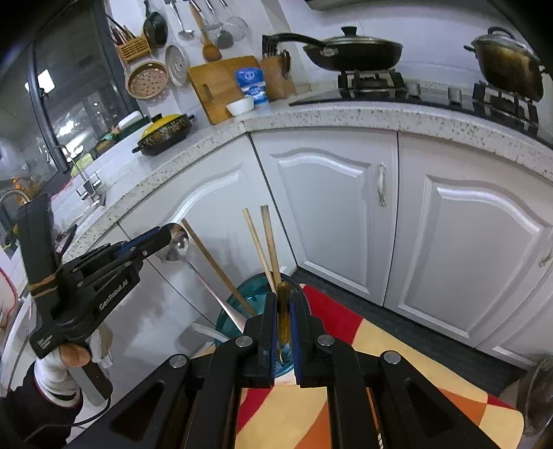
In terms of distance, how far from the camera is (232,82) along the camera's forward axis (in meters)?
0.70

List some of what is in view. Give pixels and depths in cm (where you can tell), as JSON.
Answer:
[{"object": "bronze fork", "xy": [283, 311]}, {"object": "teal cup", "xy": [242, 297], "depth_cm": 26.2}, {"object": "metal spoon", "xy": [178, 244], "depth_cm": 21.1}]

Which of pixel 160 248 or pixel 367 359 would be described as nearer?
pixel 367 359

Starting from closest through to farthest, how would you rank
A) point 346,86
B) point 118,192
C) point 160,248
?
point 160,248 → point 118,192 → point 346,86

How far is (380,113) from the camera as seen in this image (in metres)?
0.29

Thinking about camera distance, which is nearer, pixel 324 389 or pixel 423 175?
pixel 324 389

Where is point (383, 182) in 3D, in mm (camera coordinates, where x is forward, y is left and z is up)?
(407, -227, 136)

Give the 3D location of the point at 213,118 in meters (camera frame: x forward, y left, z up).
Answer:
(0.701, 0.256, 0.497)

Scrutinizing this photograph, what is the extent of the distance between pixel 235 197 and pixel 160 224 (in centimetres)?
25.3

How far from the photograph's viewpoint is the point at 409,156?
331 millimetres

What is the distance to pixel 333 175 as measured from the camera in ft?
1.67

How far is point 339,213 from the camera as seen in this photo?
59.0cm

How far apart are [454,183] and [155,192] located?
26.43 inches

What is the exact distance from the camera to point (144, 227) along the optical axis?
475 millimetres

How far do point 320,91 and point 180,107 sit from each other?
680mm

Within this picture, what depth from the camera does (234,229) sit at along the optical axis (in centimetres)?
70.2

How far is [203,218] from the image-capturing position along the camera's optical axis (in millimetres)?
600

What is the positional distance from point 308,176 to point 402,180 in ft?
0.88
